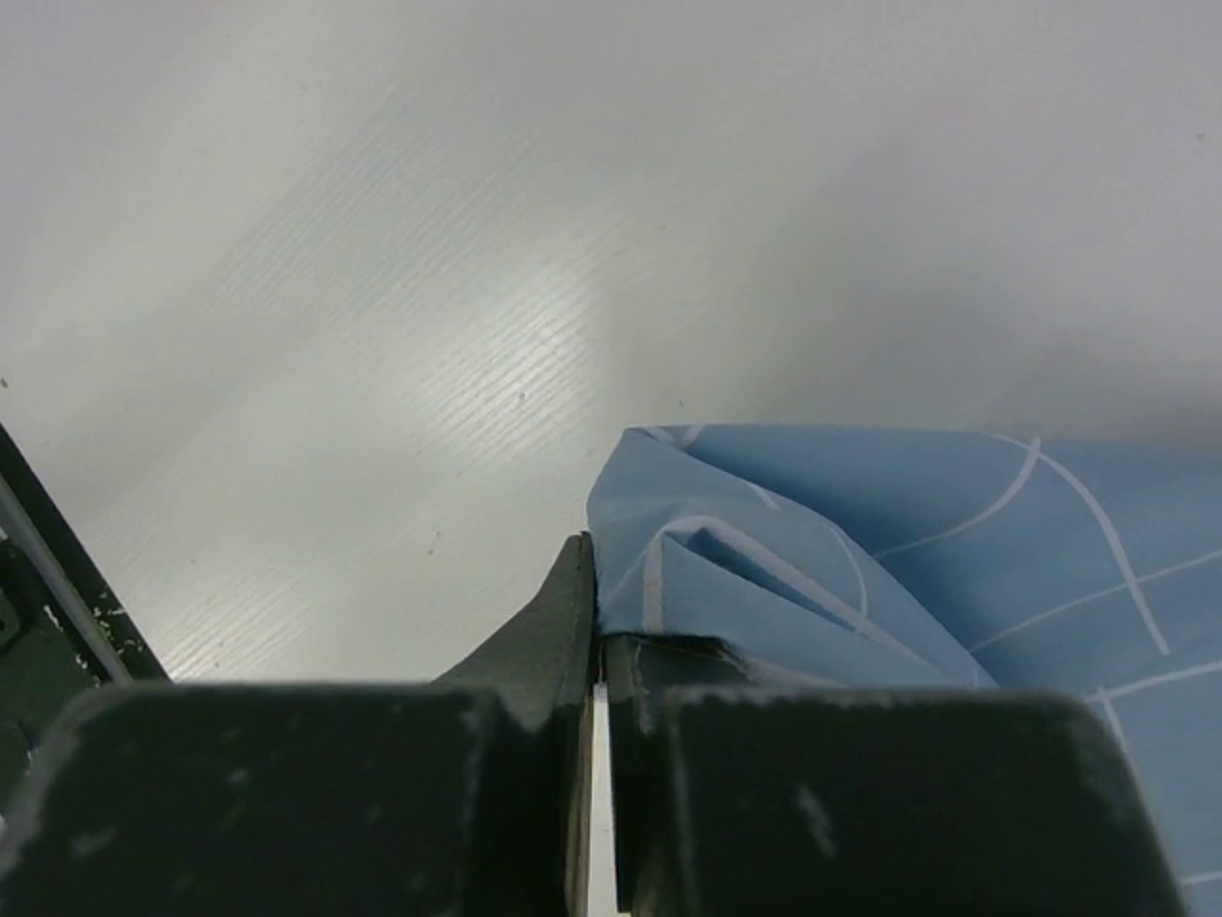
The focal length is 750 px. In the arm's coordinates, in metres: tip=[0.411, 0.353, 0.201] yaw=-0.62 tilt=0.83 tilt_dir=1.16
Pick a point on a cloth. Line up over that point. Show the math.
Cloth: pixel (1012, 553)
Where the gripper would land: (697, 466)
Gap right in the image: about 0.126 m
Gap up in the image: about -0.030 m
Image right, in the arm's axes = (cos(yaw), sin(yaw)) = (cos(-0.62), sin(-0.62)) = (0.814, -0.581)
Image up, in the arm's axes = (-sin(yaw), cos(yaw)) = (0.581, 0.814)
Move = gap right * image right + gap up * image up = 0.126 * (0.814, -0.581) + (-0.030) * (0.581, 0.814) = (0.085, -0.098) m
Goal = tip + move = (0.411, 0.353) + (0.085, -0.098) = (0.496, 0.255) m
Distance to move = sqrt(0.085^2 + (-0.098)^2) = 0.130 m
Lined up already (within 0.02 m)? 0.130 >= 0.02, so no
